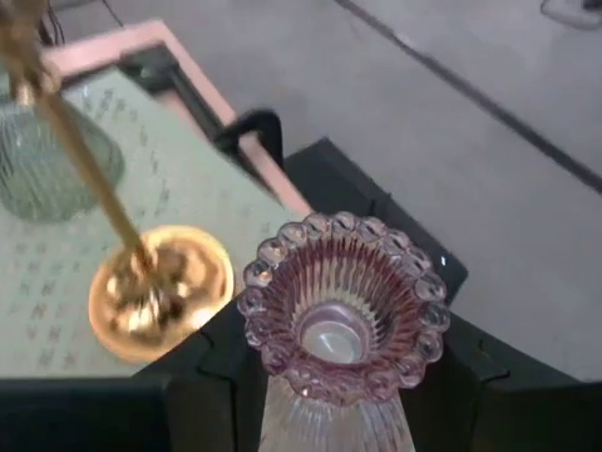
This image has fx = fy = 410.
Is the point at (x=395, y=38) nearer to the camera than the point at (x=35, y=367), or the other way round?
the point at (x=35, y=367)

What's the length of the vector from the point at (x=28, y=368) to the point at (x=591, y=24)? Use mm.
3030 millimetres

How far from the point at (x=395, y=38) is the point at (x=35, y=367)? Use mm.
2431 millimetres

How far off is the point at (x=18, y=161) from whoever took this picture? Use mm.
198 millimetres

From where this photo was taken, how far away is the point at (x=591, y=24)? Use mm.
2329 millimetres

